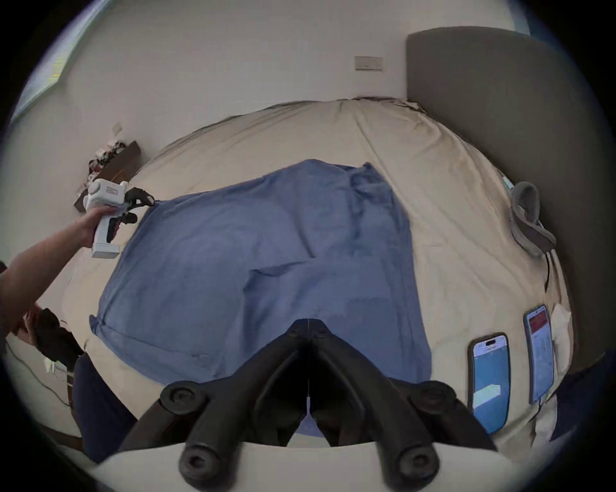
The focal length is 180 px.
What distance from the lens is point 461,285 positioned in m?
0.190

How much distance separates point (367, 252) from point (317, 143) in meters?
0.392

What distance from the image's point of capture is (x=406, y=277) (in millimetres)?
215

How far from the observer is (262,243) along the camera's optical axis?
0.282 metres

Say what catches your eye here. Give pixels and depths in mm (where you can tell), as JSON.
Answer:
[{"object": "bed sheet", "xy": [450, 199], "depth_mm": 282}, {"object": "shirt", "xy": [266, 265], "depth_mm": 257}, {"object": "grey headboard", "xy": [500, 99]}]

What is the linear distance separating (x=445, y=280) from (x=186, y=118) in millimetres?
1718

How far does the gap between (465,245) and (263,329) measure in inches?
12.74

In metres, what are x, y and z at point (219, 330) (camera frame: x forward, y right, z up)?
(0.207, -0.117, -0.111)

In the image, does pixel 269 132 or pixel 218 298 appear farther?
pixel 269 132

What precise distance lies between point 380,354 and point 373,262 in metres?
0.119

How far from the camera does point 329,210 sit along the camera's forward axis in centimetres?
30.5

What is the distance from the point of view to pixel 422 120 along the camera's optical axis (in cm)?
56.8

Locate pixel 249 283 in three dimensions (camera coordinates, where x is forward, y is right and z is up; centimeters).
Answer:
(24.3, -8.2, -5.2)

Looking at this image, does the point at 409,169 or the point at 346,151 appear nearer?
the point at 409,169

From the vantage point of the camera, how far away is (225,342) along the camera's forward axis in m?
0.197

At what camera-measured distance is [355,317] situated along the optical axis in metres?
0.198

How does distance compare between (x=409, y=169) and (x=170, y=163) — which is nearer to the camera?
(x=409, y=169)

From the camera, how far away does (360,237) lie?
263 millimetres
